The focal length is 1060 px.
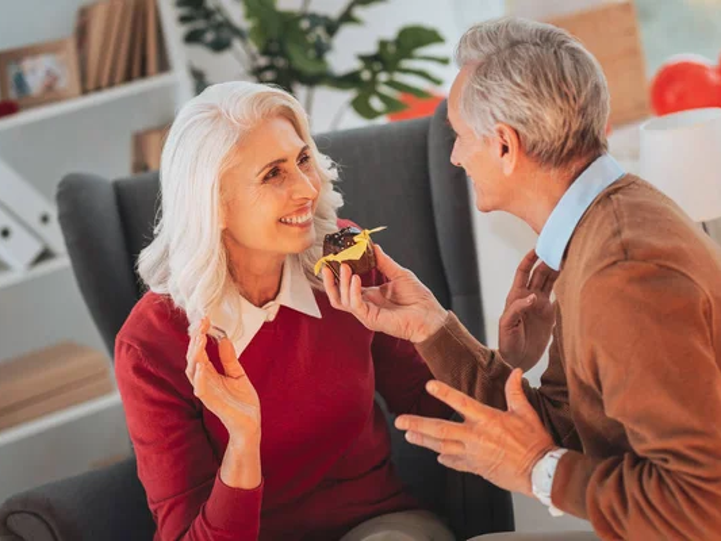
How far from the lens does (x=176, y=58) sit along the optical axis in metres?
3.28

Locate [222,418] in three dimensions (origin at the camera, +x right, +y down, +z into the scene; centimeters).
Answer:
(-20, 21, 153)

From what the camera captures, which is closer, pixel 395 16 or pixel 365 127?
pixel 365 127

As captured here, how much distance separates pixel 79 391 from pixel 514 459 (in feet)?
6.57

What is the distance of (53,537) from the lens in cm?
174

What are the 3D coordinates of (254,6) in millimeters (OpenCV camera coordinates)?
(-328, -821, 3286)

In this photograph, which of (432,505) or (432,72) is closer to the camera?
(432,505)

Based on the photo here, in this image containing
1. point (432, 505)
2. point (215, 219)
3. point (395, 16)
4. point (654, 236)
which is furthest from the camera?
point (395, 16)

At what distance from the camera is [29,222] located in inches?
119

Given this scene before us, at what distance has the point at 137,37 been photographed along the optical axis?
328cm

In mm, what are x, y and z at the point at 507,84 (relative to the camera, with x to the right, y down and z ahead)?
(187, -236, 1339)

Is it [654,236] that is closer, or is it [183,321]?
[654,236]

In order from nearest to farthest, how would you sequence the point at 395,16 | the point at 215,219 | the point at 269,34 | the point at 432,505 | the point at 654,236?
1. the point at 654,236
2. the point at 215,219
3. the point at 432,505
4. the point at 269,34
5. the point at 395,16

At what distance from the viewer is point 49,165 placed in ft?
11.5

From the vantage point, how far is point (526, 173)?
4.54ft

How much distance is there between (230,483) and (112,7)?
82.1 inches

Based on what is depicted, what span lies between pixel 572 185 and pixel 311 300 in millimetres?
601

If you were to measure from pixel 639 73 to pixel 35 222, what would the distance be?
2.57 meters

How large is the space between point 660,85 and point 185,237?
2.83 meters

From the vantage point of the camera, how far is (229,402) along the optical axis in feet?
4.96

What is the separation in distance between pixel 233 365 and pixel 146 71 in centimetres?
201

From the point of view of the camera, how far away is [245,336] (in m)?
1.75

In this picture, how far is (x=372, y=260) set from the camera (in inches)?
66.8
